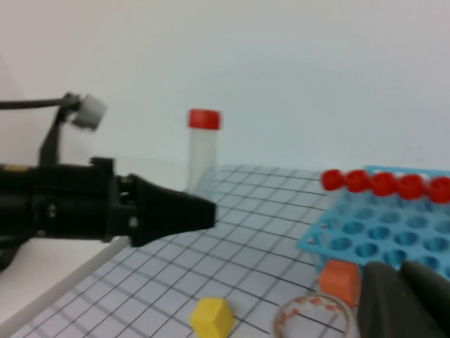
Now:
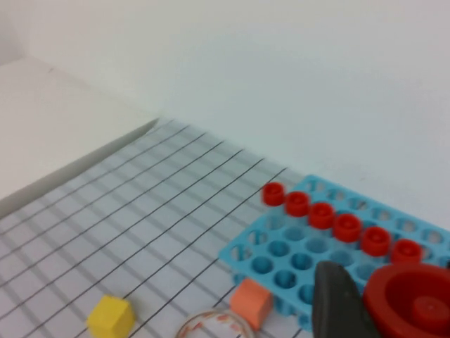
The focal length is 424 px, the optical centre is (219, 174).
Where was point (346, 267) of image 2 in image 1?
[423, 228]
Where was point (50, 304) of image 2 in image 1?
[155, 321]
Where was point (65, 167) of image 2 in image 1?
hidden
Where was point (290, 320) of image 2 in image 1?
hidden
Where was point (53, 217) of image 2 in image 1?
[142, 256]
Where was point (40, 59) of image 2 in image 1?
[104, 146]
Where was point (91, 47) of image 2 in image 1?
[147, 121]
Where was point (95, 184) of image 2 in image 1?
hidden
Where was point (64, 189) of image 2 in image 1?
hidden
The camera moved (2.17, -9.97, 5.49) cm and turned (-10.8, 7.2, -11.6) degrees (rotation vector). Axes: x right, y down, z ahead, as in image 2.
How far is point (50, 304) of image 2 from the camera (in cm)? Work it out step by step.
In image 1: (155, 321)
Lens distortion: small
Corrected for the turn = (155, 321) rotated by (10.8, -7.2, 11.6) degrees = (83, 219)
Shift in y = 219 - 304 = -85 px
Pixels from centre = 219 - 174 = 45 px
Depth = (focal length * move down - pixels from centre * move ahead) / shift = (424 * (-9.97) - 45 * 5.49) / (-85) = (-4227.28 - 247.05) / (-85) = -4474.33 / (-85) = 52.6 cm
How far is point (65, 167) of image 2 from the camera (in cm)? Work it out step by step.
In image 1: hidden, so can't triangulate
Depth ~ 78.1 cm
